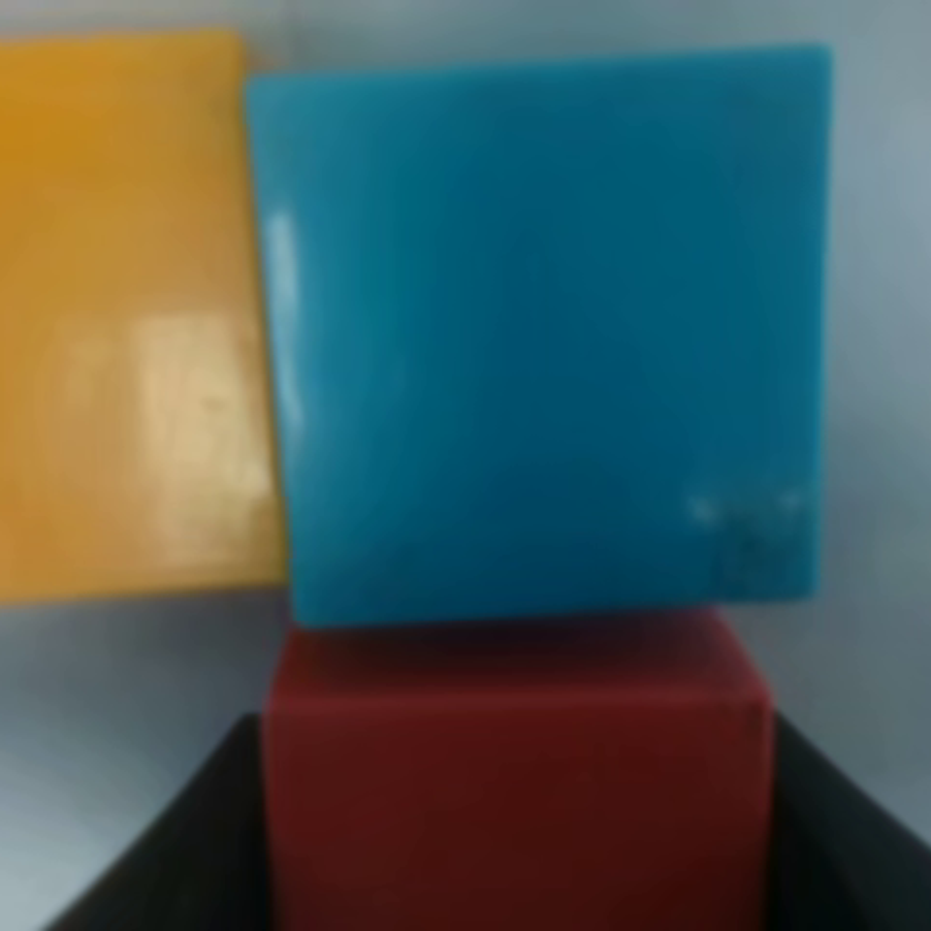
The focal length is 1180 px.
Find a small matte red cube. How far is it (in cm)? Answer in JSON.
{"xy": [514, 767], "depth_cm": 10.2}
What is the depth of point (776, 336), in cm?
9.3
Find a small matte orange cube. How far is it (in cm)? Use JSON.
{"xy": [41, 321], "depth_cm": 9.8}
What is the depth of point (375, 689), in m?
0.102
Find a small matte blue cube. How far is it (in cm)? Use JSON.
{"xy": [542, 328], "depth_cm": 9.3}
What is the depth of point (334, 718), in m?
0.101
